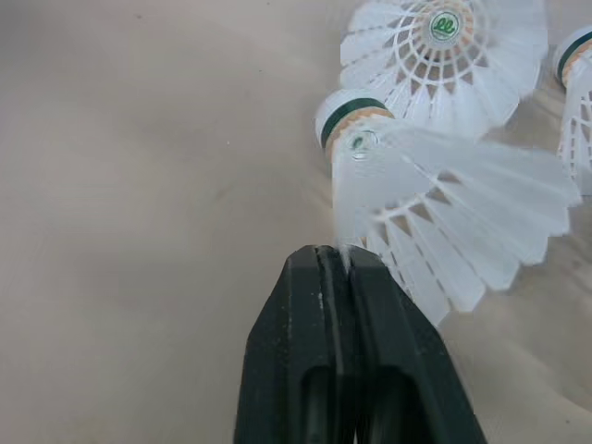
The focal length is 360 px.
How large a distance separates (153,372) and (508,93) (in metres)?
0.160

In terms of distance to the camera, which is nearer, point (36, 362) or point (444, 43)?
point (36, 362)

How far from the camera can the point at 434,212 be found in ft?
0.382

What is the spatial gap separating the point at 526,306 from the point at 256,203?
0.084 m

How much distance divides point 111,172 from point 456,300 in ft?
0.371

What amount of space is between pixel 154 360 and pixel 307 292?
4.6cm

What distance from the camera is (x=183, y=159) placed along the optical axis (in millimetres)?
119

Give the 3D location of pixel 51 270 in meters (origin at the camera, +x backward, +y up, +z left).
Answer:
(-0.097, -0.014, 0.067)

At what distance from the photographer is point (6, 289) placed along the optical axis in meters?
0.094

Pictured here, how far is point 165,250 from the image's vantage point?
0.102 metres

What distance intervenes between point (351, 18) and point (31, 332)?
171mm

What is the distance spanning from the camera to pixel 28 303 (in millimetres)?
92

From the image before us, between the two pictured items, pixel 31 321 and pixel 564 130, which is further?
pixel 564 130

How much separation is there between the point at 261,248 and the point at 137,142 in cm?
5.7

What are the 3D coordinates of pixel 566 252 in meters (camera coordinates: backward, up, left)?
(-0.111, -0.010, -0.082)

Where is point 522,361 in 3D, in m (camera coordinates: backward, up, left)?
(-0.095, -0.037, -0.058)

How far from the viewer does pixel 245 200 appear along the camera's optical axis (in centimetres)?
11.3

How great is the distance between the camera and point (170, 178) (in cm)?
11.5

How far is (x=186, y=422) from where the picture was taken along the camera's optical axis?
0.080m

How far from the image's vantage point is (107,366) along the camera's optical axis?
0.086 m

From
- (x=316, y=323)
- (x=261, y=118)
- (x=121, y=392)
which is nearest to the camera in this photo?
(x=316, y=323)

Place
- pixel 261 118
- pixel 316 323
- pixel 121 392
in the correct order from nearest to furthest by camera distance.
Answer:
pixel 316 323
pixel 121 392
pixel 261 118

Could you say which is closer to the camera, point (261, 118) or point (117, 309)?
point (117, 309)
